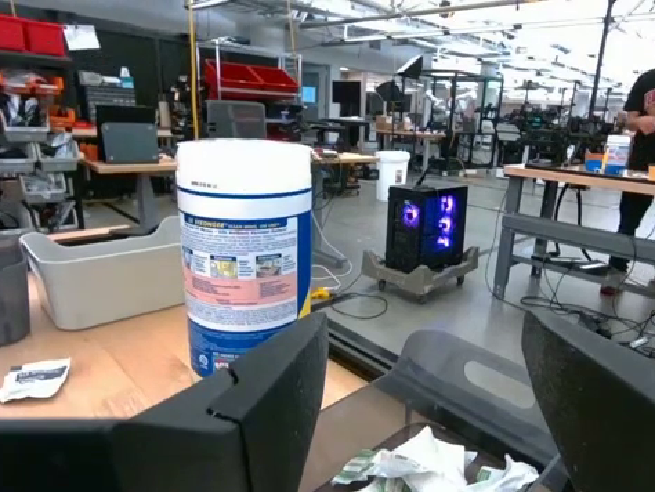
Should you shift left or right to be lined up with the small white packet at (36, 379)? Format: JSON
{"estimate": "left"}

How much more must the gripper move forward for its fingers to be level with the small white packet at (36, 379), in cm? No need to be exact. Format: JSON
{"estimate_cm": 24}

